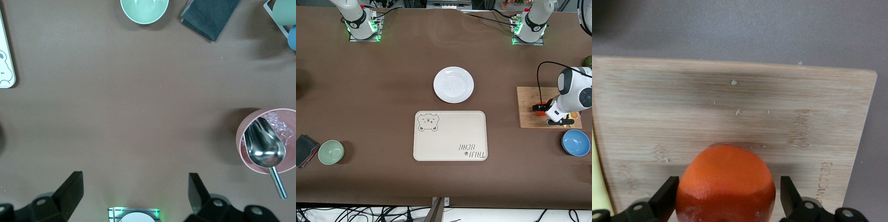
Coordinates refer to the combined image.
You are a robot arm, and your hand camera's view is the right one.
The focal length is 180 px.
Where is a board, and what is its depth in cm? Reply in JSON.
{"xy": [730, 102], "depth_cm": 14.7}
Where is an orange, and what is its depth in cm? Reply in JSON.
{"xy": [725, 184], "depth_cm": 11.5}
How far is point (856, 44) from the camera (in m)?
0.148
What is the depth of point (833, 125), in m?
0.154
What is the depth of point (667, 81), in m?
0.141
